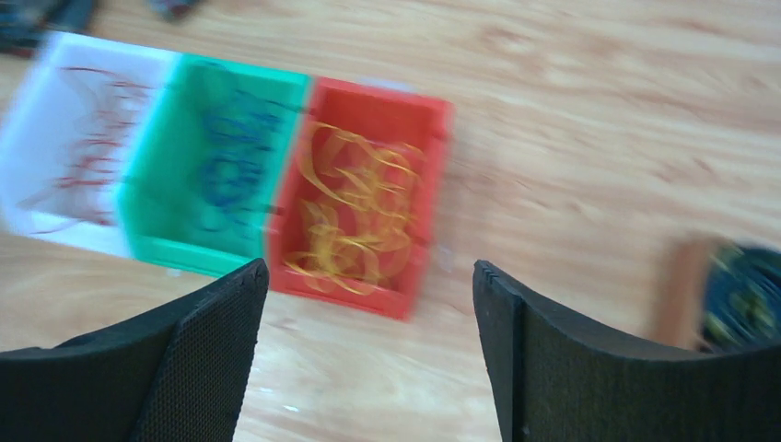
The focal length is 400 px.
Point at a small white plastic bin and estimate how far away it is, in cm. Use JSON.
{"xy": [79, 114], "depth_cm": 37.7}
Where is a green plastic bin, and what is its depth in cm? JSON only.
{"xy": [210, 161], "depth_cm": 39.4}
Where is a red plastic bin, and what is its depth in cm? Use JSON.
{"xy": [394, 117], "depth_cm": 35.0}
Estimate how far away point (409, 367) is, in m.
0.340
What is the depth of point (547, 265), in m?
0.364
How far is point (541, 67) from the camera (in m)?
0.427
